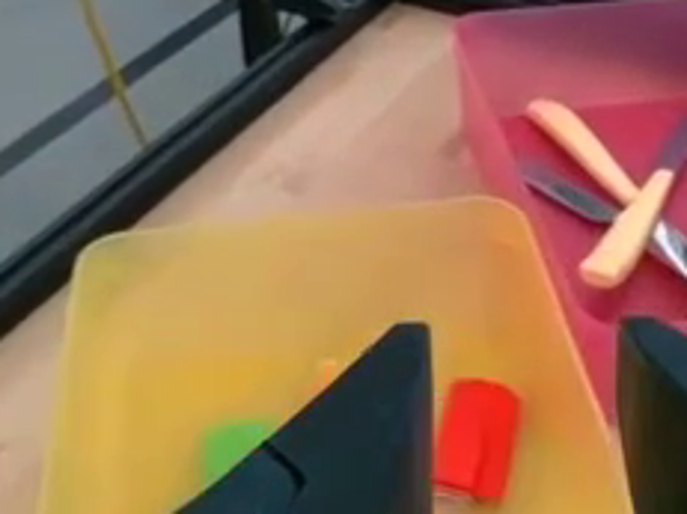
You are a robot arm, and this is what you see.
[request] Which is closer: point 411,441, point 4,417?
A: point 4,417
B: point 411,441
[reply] B: point 411,441
